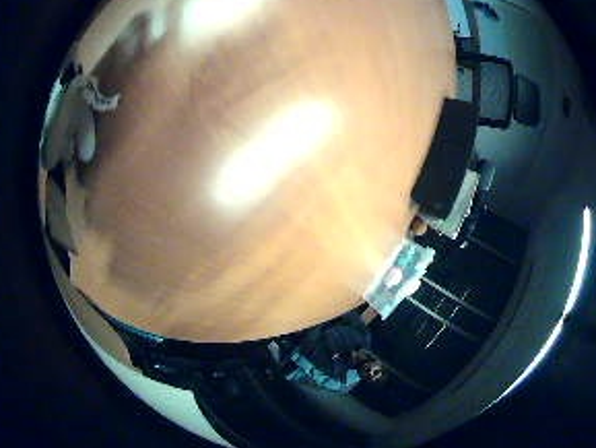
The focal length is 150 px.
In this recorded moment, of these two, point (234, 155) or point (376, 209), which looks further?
point (376, 209)

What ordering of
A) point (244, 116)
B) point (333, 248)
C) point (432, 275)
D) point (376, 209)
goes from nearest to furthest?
point (244, 116)
point (333, 248)
point (376, 209)
point (432, 275)

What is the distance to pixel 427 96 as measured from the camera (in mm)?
192

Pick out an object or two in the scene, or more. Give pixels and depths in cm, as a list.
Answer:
- bare wooden tabletop (258, 155): 11.0 cm

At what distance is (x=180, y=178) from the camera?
90 mm

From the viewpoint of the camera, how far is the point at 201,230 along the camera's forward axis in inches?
4.75

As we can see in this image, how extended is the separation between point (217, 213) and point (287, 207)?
2.62 inches

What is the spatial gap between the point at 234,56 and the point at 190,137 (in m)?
0.059

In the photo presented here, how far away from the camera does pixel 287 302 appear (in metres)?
0.291

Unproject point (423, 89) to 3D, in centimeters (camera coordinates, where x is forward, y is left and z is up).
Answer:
(17.2, -26.7, 26.7)

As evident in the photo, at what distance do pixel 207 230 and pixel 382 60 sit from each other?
268 mm

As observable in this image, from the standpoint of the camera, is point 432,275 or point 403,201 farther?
point 432,275

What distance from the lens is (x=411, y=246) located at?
2.313 ft

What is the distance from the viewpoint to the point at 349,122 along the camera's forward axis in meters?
0.133

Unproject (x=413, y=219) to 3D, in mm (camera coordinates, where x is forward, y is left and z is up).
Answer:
(644, -563, -10)

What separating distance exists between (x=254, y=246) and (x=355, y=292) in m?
0.622

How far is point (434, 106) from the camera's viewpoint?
9.24 inches

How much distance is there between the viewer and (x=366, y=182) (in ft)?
0.701
